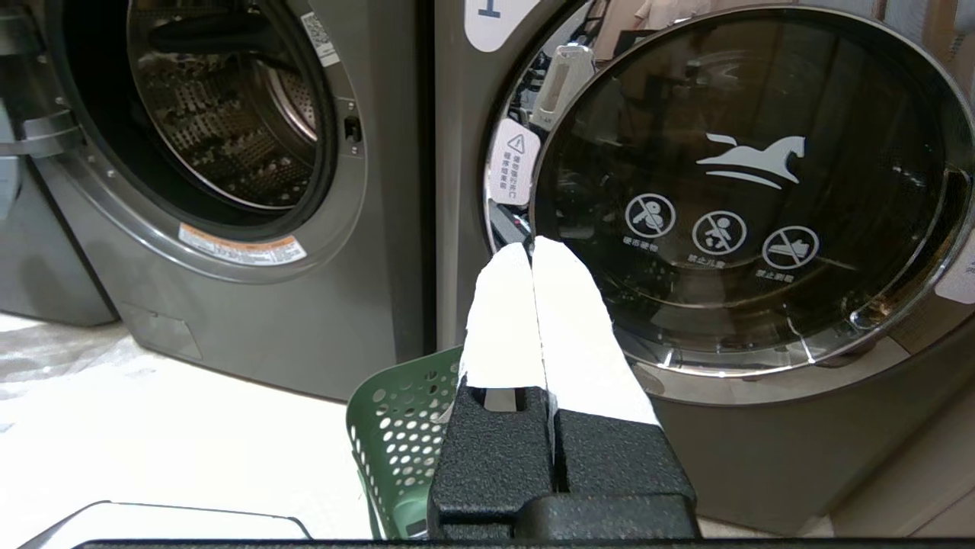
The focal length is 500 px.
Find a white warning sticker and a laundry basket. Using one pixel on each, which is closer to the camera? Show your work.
White warning sticker: at (516, 142), depth ≈ 54.8 cm
Laundry basket: at (401, 401), depth ≈ 72.0 cm
Depths: 54.8 < 72.0
Closer to the camera: white warning sticker
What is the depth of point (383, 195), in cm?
68.3
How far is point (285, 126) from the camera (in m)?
1.225
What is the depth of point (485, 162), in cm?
58.1
